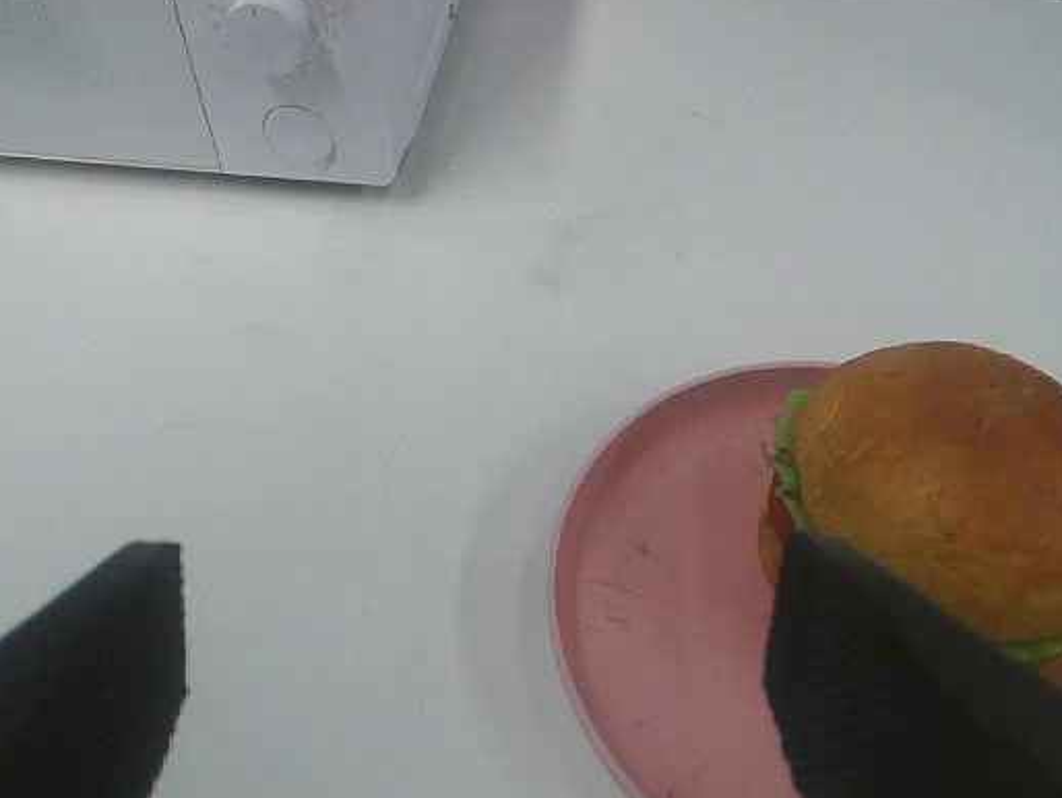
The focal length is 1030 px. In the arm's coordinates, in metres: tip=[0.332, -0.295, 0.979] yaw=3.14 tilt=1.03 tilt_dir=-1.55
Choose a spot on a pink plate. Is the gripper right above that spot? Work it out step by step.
Pink plate: at (651, 615)
Spot straight below the gripper: below the picture
Offset right in the picture: about 0.062 m
Offset up in the picture: about 0.106 m
Picture right, in the arm's axes = (cos(yaw), sin(yaw)) = (cos(3.14), sin(3.14)) = (-1.000, 0.002)
Picture up, in the arm's axes = (-sin(yaw), cos(yaw)) = (-0.002, -1.000)
Move = offset right * picture right + offset up * picture up = 0.062 * (-1.000, 0.002) + 0.106 * (-0.002, -1.000) = (-0.062, -0.106) m
Target = tip + move = (0.332, -0.295) + (-0.062, -0.106) = (0.270, -0.401) m
Length of the move = sqrt((-0.062)^2 + (-0.106)^2) = 0.123 m
Lined up (within 0.02 m)? 0.123 >= 0.02, so no
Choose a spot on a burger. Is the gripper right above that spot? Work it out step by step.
Burger: at (963, 476)
Spot straight below the gripper: below the picture
Offset right in the picture: about 0.136 m
Offset up in the picture: about 0.099 m
Picture right, in the arm's axes = (cos(yaw), sin(yaw)) = (cos(3.14), sin(3.14)) = (-1.000, 0.002)
Picture up, in the arm's axes = (-sin(yaw), cos(yaw)) = (-0.002, -1.000)
Move = offset right * picture right + offset up * picture up = 0.136 * (-1.000, 0.002) + 0.099 * (-0.002, -1.000) = (-0.136, -0.099) m
Target = tip + move = (0.332, -0.295) + (-0.136, -0.099) = (0.196, -0.394) m
Length of the move = sqrt((-0.136)^2 + (-0.099)^2) = 0.168 m
Lined up (within 0.02 m)? 0.168 >= 0.02, so no
